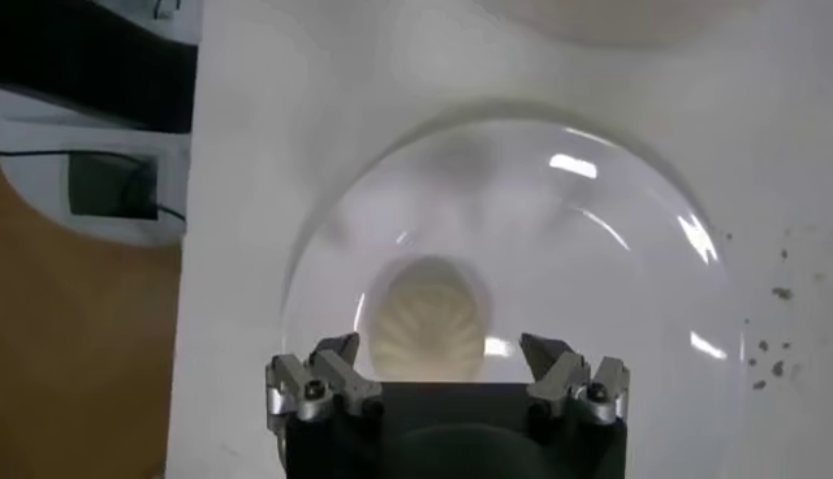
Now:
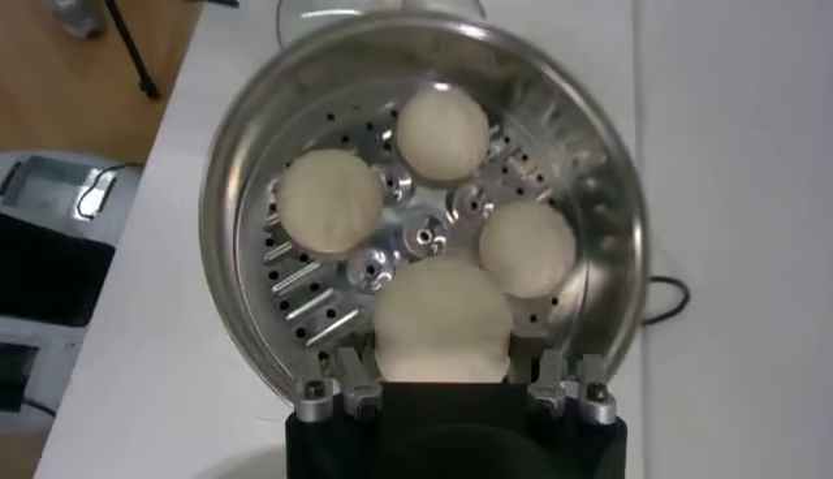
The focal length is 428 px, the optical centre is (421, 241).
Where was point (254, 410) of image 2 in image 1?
[436, 43]
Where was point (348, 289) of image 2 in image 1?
out of view
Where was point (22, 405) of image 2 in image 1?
[158, 212]
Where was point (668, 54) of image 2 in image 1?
out of view
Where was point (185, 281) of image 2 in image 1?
out of view
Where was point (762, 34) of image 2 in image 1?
out of view
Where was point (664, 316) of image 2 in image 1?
out of view
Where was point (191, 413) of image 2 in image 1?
[355, 50]
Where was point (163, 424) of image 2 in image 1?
[322, 65]
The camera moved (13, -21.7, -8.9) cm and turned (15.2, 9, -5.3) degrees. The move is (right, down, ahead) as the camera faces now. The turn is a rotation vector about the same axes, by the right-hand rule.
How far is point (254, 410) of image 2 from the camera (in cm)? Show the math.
Match in image 1: (436, 43)
Lens distortion: small
Without the rotation = (436, 43) rotated by (-15.2, -9, 5.3) degrees = (382, 167)
Disparity in y = 167 - 410 = -243 px
Pixels from centre = 167 - 241 = -74 px
Depth = (focal length · move down - pixels from centre · move ahead) / disparity = (428 · (-21.7) - (-74) · (-8.9)) / (-243) = (-9287.6 - 658.6) / (-243) = -9946.2 / (-243) = 40.9 cm
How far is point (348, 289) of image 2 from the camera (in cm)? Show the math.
Match in image 1: out of view, so can't triangulate
Depth by eye ≈ 31.4 cm
